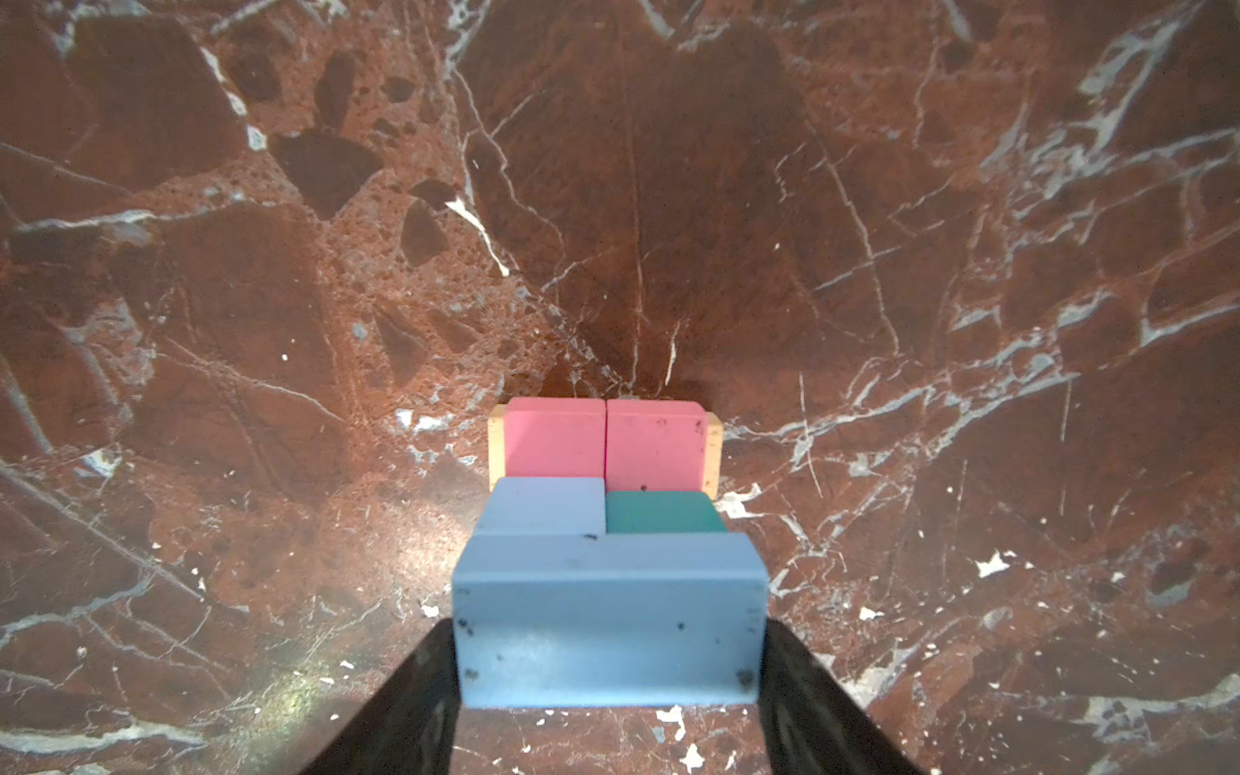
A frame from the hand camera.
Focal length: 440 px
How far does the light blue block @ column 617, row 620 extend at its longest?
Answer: 0.059 metres
